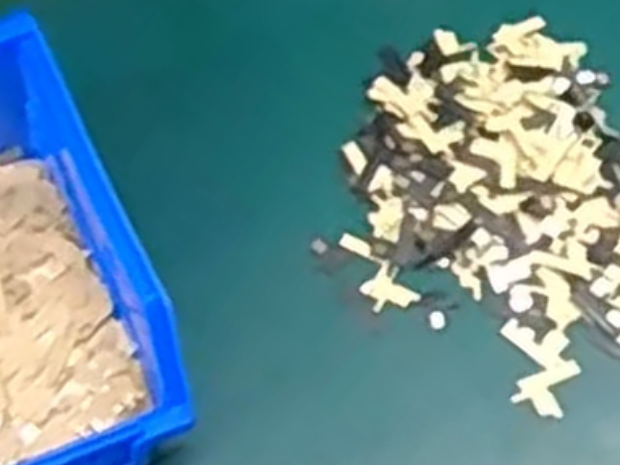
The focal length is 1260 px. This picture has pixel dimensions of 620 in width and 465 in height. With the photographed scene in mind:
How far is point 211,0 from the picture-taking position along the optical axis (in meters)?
0.513

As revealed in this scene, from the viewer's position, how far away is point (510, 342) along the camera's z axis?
0.446m

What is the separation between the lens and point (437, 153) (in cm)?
47.6

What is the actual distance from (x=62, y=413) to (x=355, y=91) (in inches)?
6.97

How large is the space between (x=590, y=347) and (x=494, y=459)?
55mm

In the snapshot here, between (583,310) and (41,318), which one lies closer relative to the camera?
(41,318)

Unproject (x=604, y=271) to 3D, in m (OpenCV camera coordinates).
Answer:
(0.105, 0.014, 0.459)

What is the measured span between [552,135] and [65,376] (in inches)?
8.14

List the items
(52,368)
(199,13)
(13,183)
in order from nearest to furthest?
(52,368) < (13,183) < (199,13)

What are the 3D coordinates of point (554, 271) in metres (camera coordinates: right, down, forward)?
(0.087, 0.014, 0.458)

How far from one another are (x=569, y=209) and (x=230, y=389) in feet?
0.469

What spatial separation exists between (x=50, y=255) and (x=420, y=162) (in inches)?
5.63

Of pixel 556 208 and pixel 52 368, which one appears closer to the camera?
pixel 52 368

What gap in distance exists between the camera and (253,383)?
431 mm

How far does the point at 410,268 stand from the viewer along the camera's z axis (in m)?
0.456

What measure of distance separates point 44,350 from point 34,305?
0.016 meters

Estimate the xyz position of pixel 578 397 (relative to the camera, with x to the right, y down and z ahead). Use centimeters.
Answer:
(9.2, 5.7, 43.9)

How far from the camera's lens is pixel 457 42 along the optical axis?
50.8 cm

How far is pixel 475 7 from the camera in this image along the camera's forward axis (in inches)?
20.33

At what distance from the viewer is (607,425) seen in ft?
1.430

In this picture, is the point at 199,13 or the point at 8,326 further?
the point at 199,13

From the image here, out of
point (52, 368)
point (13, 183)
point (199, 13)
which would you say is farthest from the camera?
point (199, 13)

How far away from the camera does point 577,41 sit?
51.2 centimetres
